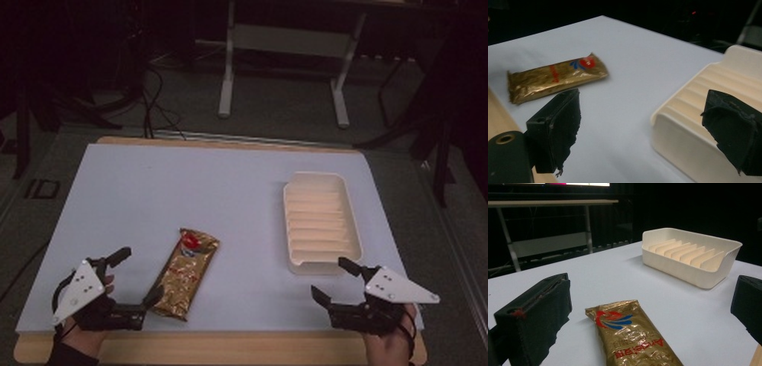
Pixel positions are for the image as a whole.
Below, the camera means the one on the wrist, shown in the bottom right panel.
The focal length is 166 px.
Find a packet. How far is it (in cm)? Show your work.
Position in the image: (634, 335)
Opposite edges: (604, 350), (655, 328)
Size in the image = √((655 - 604)² + (350 - 328)²) = 56 px
Real size ≈ 7.8 cm
Distance from the camera = focal length × real size / size in the image = 166 × 7.8 / 56 = 23.1 cm
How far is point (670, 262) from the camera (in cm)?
41.0
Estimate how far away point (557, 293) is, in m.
0.07
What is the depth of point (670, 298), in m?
0.34
